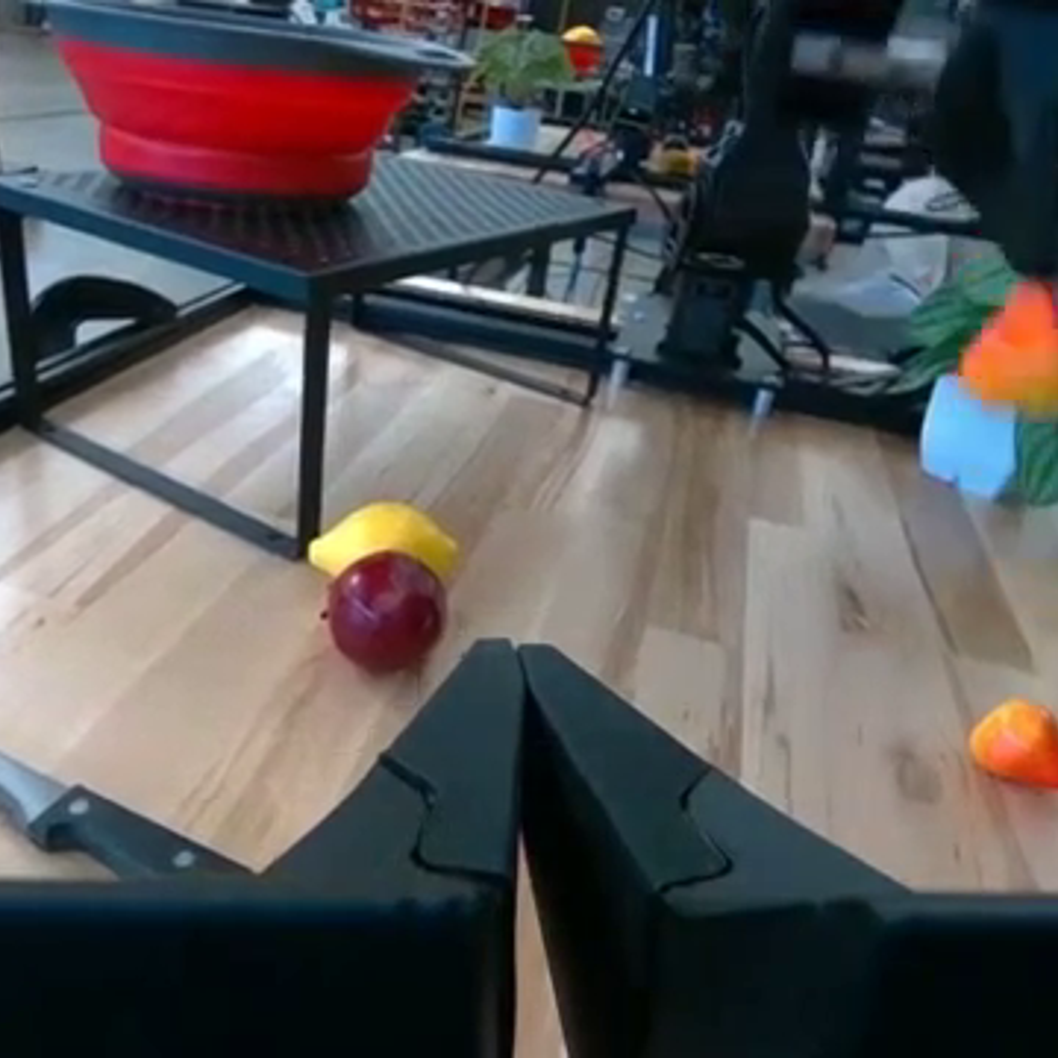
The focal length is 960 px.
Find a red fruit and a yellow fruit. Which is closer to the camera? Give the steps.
Red fruit: at (389, 589), depth ~ 37.0 cm
Yellow fruit: at (389, 527), depth ~ 41.7 cm
Depths: 37.0 < 41.7
Closer to the camera: red fruit
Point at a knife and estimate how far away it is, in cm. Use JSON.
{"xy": [74, 821], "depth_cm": 28.5}
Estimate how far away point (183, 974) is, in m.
0.04
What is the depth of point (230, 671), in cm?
37.4
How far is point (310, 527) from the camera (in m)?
0.45
